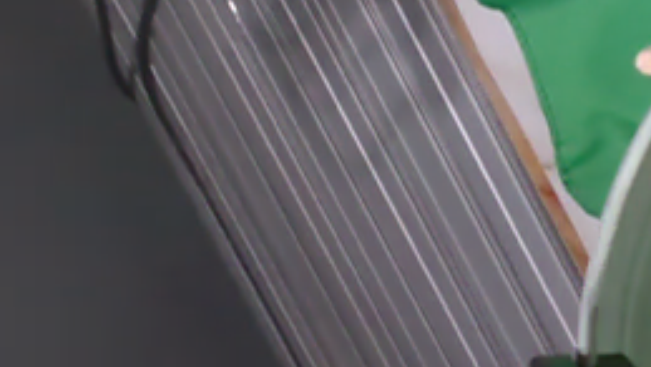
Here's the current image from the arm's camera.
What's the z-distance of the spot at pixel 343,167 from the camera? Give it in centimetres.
Around 70.1 cm.

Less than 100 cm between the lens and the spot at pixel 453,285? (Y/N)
Y

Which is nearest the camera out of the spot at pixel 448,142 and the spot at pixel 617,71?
The spot at pixel 617,71 is in front.

